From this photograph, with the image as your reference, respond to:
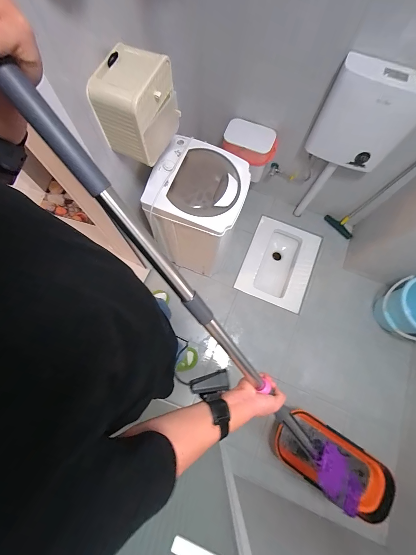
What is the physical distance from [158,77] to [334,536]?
1702 millimetres

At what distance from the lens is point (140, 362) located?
39.8 cm

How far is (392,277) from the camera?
4.720ft

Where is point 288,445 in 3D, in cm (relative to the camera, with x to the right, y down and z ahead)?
(37.1, 77.3, 110.5)

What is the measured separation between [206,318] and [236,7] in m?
1.401

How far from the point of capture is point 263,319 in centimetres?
144.9

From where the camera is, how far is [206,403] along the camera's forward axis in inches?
17.22

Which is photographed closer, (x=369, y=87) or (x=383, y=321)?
(x=369, y=87)

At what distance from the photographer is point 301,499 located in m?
1.098

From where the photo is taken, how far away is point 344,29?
0.962 m

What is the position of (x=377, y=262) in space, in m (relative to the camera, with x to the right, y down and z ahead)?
(1.043, -0.095, 1.476)

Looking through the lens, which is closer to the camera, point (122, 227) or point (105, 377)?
point (122, 227)

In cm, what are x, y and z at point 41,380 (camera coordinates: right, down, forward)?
(-21.9, 13.5, 31.7)

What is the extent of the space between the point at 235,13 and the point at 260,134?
0.488 m

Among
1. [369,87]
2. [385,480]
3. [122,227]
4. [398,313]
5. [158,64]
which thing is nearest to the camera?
[122,227]

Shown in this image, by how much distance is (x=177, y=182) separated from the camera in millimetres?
967

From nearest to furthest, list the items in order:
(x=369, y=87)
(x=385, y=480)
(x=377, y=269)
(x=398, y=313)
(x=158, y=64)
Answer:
(x=158, y=64), (x=369, y=87), (x=385, y=480), (x=398, y=313), (x=377, y=269)

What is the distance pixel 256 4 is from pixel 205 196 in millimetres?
826

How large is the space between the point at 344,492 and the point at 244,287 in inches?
38.88

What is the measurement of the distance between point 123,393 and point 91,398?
45 millimetres

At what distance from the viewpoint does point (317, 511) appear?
1061mm

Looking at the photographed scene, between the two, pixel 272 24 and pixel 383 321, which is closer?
pixel 272 24

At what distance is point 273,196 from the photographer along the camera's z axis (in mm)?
1603
